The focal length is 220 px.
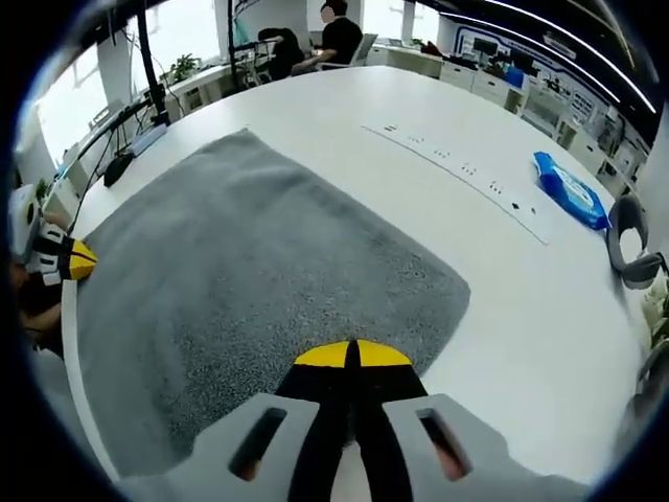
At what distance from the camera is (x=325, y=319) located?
0.124 m

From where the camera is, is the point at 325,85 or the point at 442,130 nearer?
the point at 442,130

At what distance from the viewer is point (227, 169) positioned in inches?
8.72

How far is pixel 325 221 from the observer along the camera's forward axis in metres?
0.173

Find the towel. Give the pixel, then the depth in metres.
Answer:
[261,282], 0.137 metres

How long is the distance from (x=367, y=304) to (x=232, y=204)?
0.492 ft

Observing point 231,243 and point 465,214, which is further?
point 465,214

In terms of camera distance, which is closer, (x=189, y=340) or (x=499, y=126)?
(x=189, y=340)

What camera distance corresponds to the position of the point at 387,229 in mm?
168

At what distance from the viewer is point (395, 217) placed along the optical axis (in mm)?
182

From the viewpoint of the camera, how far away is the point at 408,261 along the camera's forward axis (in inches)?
5.89

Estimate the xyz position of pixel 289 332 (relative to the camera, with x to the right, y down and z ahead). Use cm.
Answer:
(-3.4, 5.1, 11.9)

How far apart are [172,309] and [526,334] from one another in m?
0.266

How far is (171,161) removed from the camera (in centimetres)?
25.2

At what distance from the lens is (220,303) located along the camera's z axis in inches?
4.97

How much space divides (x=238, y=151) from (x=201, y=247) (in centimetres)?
15.7

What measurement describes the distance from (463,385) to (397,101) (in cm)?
46.1

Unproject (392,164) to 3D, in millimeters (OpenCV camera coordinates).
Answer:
(50, -86, 228)
